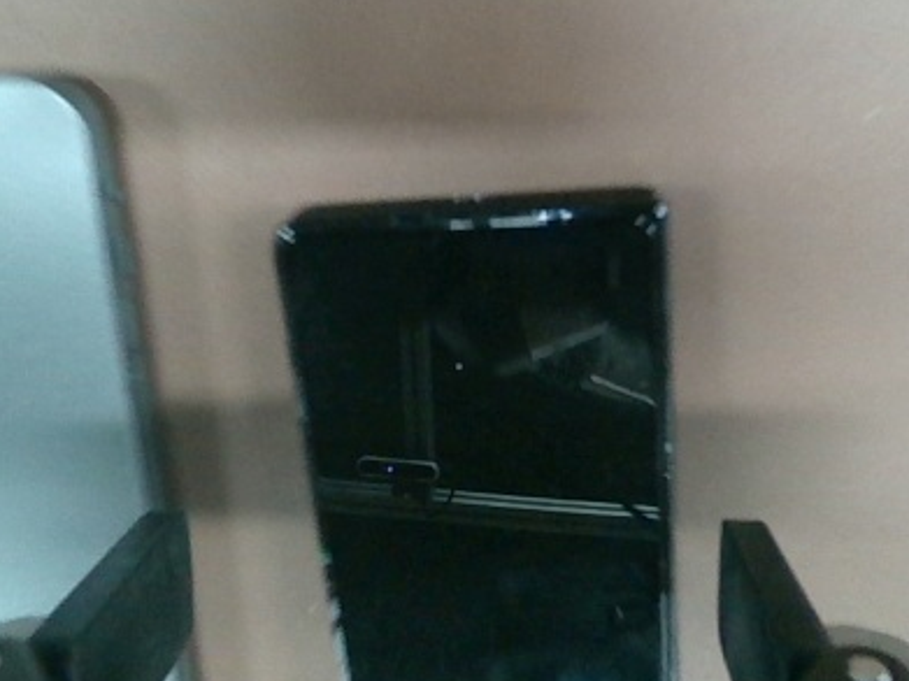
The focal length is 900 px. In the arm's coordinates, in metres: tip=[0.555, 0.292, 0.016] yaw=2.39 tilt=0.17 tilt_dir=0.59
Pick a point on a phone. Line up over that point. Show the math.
Phone: at (484, 445)
Spot straight below the gripper: (467, 526)
Gap right in the image ≈ 0.003 m
Gap up in the image ≈ 0.017 m
Image right, in the arm's axes = (cos(yaw), sin(yaw)) = (cos(2.39), sin(2.39)) = (-0.731, 0.683)
Image up, in the arm's axes = (-sin(yaw), cos(yaw)) = (-0.683, -0.731)
Move = gap right × image right + gap up × image up = 0.003 × (-0.731, 0.683) + 0.017 × (-0.683, -0.731) = (-0.014, -0.010) m
Target = tip + move = (0.555, 0.292) + (-0.014, -0.010) = (0.541, 0.282) m
Distance to move = √((-0.014)² + (-0.010)²) = 0.017 m
Lined up before the move (within 0.02 m)? 0.017 < 0.02, so yes
